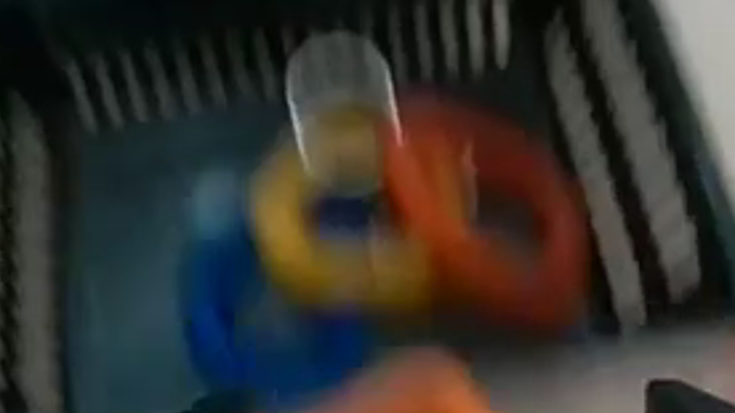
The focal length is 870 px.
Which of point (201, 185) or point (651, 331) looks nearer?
point (651, 331)

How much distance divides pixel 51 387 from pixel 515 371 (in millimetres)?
107

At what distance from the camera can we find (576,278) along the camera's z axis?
205 mm

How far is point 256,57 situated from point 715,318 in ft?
0.43

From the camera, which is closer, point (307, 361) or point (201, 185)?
point (307, 361)

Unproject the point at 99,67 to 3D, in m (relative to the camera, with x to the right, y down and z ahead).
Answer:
(-0.067, -0.035, 0.220)

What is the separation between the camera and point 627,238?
0.632 feet

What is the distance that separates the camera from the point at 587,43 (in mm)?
207

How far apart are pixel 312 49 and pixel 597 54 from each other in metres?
0.07

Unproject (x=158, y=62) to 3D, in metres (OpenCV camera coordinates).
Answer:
(-0.053, -0.036, 0.223)

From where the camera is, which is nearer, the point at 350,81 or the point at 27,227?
the point at 27,227

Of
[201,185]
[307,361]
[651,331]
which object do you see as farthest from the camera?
[201,185]

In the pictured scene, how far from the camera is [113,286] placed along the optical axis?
8.42 inches

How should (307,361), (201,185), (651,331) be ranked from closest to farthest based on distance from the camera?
(651,331)
(307,361)
(201,185)

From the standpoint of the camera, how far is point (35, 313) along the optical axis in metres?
0.20

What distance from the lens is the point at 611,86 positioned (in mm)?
195

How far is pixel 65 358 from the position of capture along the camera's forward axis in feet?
0.66

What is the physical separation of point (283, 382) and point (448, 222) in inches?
2.12

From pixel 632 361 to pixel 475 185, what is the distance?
0.06 meters

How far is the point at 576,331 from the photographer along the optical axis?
201 millimetres

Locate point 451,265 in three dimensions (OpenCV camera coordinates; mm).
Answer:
(20, 14, 201)

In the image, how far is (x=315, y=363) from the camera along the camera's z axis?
0.20m

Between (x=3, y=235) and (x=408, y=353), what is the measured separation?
0.313 feet
